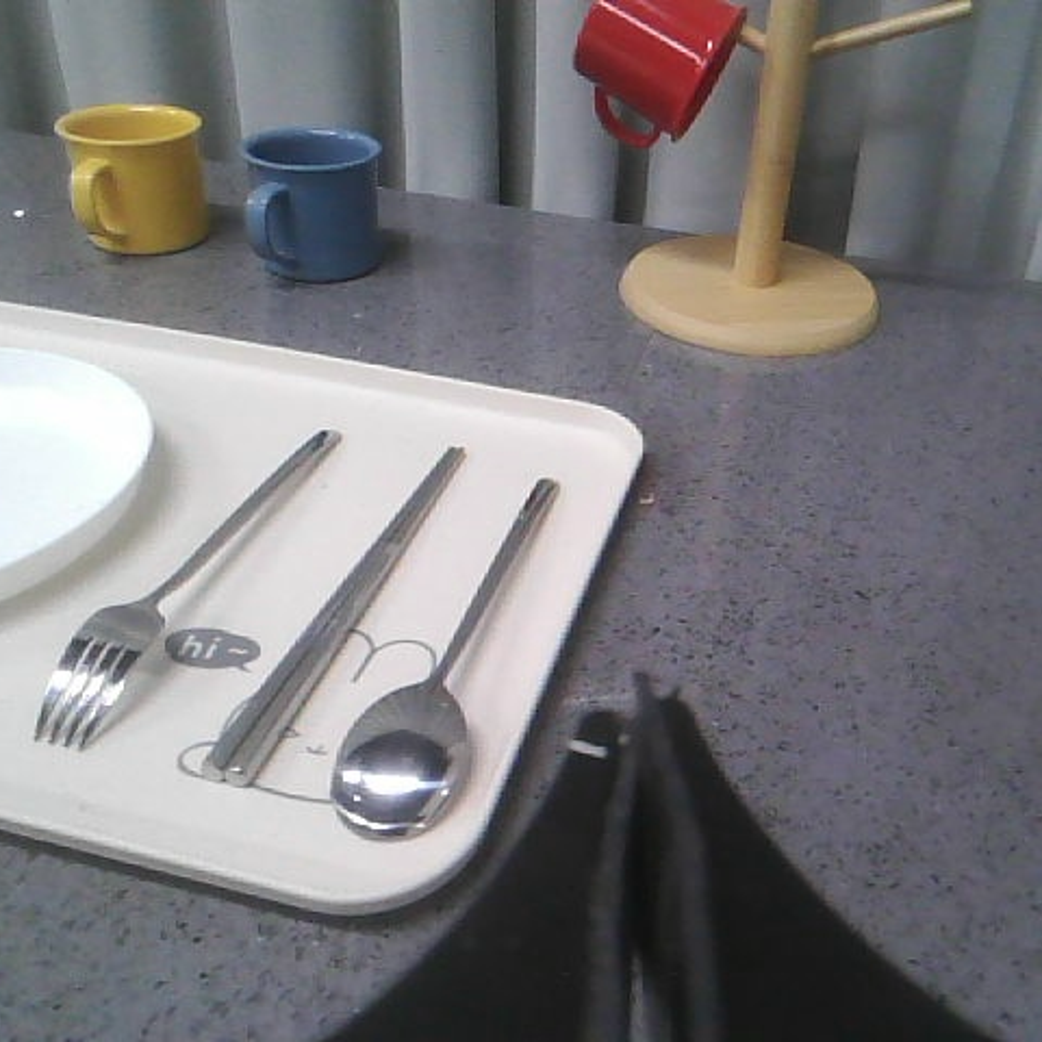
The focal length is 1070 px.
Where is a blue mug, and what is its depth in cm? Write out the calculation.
Position in the image: (313, 200)
Edges: (245, 206), (375, 203)
Apparent size = sqrt((375 - 245)^2 + (206 - 203)^2) = 130 px
Actual size: about 6.9 cm
Depth = focal length * actual size / apparent size = 1070 * 6.9 / 130 = 56.8 cm
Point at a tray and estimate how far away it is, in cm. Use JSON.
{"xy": [231, 402], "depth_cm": 48.2}
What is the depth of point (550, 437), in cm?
47.5
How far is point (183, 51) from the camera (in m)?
0.76
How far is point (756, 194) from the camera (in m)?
0.58
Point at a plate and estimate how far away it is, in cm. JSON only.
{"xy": [40, 435], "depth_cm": 44.7}
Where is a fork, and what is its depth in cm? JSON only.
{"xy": [116, 634], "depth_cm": 33.6}
